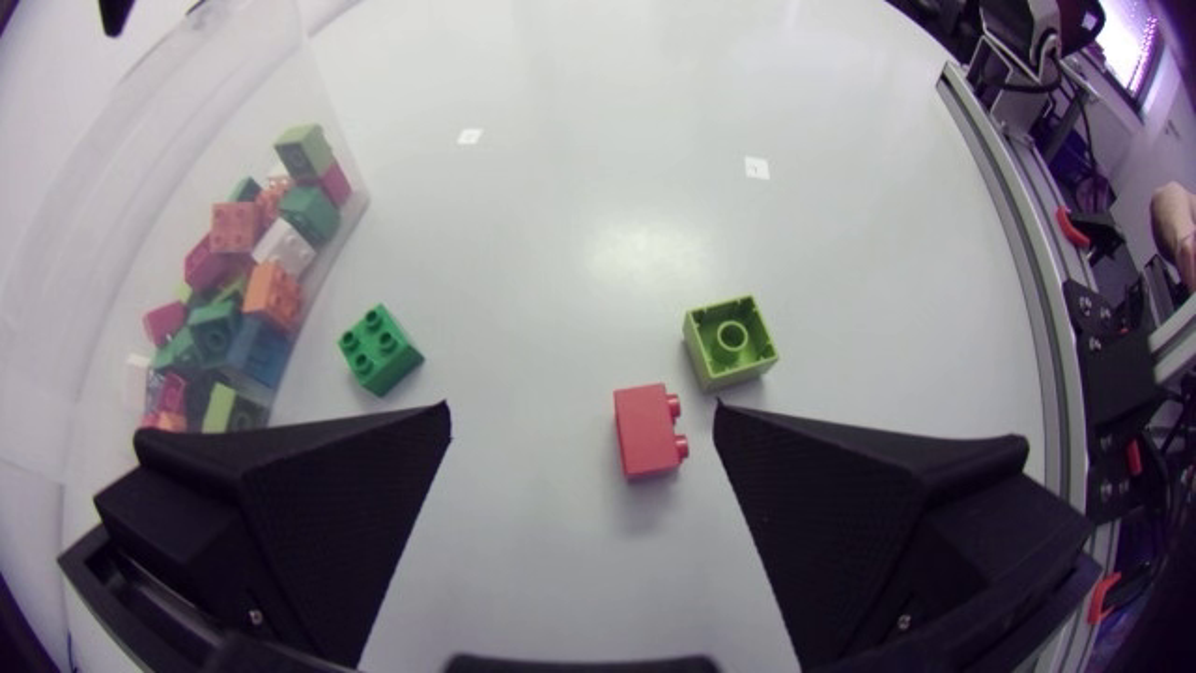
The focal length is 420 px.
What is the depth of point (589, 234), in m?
0.23
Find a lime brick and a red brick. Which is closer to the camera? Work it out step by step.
Lime brick: at (727, 337), depth ≈ 17.7 cm
Red brick: at (651, 429), depth ≈ 14.3 cm
Depths: 14.3 < 17.7
Closer: red brick
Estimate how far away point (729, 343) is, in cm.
18.0
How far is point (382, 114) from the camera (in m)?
0.31
